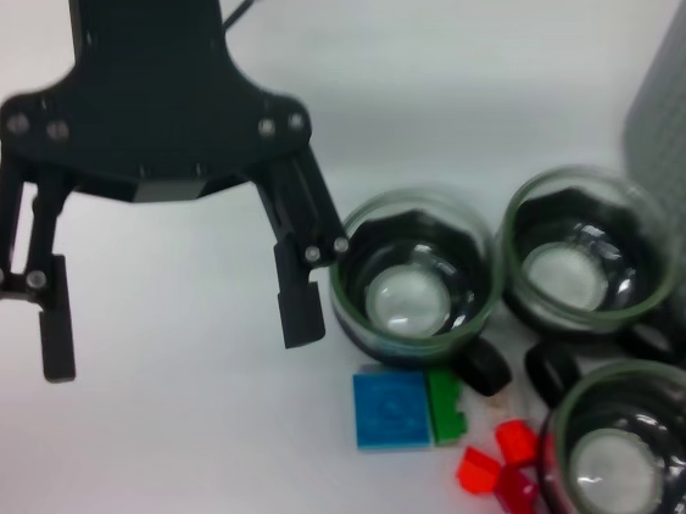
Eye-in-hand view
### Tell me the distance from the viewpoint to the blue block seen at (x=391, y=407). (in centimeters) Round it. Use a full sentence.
Measured from the camera, the blue block seen at (x=391, y=407) is 33 cm away.

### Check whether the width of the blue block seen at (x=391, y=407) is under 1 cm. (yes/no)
no

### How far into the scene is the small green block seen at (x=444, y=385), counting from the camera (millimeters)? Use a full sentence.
The small green block seen at (x=444, y=385) lies at roughly 328 mm from the camera.

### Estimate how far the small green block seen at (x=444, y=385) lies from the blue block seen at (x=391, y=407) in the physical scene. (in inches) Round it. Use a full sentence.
The actual distance between the blue block seen at (x=391, y=407) and the small green block seen at (x=444, y=385) is close to 1 in.

